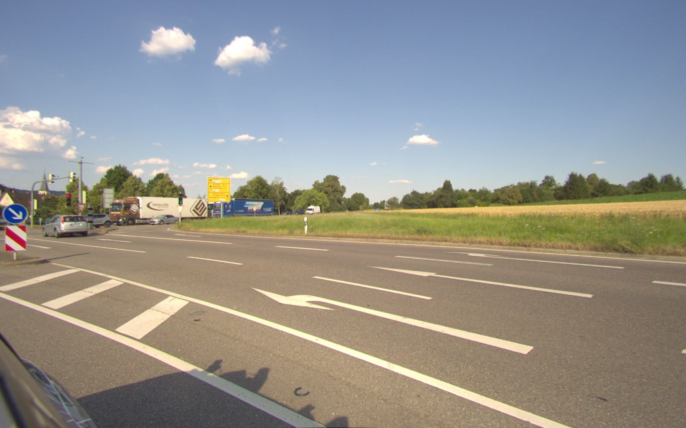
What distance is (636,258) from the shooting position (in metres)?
9.42

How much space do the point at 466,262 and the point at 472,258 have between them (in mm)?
1036

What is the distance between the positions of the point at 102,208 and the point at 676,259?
3078 inches

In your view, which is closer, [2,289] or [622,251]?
[2,289]

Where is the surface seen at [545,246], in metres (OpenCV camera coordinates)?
(6.56, 1.03, 11.28)

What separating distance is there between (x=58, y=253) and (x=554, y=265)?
693 inches

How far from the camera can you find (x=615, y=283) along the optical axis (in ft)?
21.3

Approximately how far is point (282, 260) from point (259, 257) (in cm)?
121

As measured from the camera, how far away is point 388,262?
990cm

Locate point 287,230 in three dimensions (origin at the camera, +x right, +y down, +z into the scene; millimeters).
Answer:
(-2986, 1056, 21295)

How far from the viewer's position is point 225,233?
2466 centimetres

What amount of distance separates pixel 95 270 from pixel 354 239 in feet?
33.8

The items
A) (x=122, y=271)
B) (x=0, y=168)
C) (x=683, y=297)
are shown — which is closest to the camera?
(x=683, y=297)

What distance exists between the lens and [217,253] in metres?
13.1

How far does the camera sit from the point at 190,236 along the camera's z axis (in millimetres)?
23957

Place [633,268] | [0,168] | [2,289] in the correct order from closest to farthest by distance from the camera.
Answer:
[2,289] → [633,268] → [0,168]

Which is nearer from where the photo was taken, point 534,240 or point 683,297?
point 683,297

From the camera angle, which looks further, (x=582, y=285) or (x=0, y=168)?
(x=0, y=168)

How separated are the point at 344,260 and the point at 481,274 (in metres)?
4.04

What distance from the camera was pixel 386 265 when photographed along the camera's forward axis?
934 cm

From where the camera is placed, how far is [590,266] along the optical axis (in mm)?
8455

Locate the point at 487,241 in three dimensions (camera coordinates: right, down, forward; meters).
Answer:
(5.31, 1.01, 12.68)

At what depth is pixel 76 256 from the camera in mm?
13344
